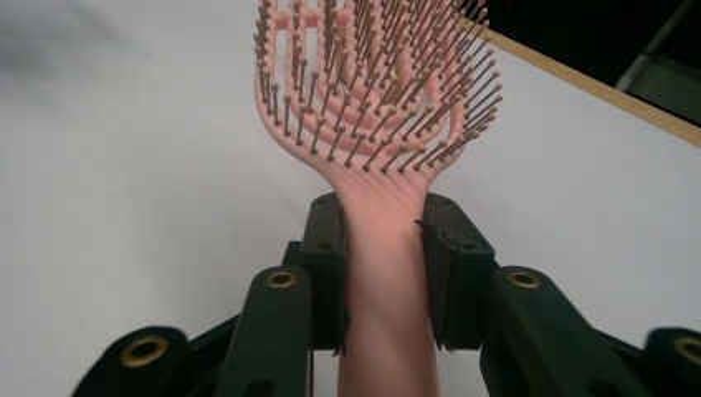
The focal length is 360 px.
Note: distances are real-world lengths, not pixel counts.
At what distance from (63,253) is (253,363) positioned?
16.3cm

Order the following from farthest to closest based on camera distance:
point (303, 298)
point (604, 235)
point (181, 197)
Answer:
point (604, 235), point (181, 197), point (303, 298)

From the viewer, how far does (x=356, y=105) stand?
94mm

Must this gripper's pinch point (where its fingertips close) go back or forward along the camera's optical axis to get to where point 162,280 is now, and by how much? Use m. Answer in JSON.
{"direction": "forward", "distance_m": 0.049}

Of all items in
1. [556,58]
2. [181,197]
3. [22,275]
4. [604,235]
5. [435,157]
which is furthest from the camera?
[556,58]

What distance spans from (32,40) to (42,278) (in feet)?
0.75

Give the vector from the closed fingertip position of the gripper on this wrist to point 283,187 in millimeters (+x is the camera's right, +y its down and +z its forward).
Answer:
(-47, -13, 97)

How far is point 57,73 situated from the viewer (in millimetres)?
252

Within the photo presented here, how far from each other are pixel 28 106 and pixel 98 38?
0.10 metres

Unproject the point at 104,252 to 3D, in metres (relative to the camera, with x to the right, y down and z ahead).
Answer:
(-0.114, 0.025, 0.166)

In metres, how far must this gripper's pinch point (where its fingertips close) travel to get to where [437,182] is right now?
0.13

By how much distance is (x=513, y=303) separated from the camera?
0.203ft

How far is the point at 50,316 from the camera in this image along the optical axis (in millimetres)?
145

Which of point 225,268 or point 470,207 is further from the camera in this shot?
point 470,207

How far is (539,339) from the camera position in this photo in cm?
5.3

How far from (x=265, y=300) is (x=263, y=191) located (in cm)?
14.8

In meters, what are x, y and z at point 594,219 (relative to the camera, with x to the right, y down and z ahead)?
(0.156, 0.013, 0.227)

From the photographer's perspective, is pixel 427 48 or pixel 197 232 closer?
pixel 427 48

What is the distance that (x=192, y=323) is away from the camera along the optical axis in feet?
0.49

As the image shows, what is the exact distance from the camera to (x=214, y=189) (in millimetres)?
202

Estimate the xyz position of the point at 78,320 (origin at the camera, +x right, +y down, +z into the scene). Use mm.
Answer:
(-110, 50, 145)

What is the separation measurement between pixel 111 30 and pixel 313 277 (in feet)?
1.12

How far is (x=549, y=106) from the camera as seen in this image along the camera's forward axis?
1.062 feet

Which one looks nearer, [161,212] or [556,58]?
[161,212]

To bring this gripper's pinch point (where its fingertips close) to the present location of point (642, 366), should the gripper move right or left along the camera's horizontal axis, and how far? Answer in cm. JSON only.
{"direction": "right", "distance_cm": 3.8}

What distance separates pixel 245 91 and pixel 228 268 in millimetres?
154

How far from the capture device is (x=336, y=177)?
0.09 meters
